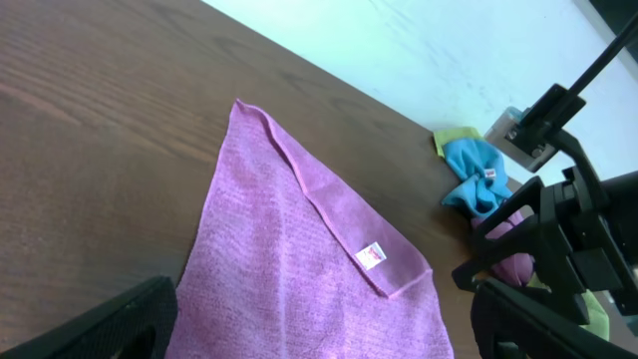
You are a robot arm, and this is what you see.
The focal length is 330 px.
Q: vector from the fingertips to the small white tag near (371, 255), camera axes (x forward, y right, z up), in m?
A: (0.274, 0.057, -0.052)
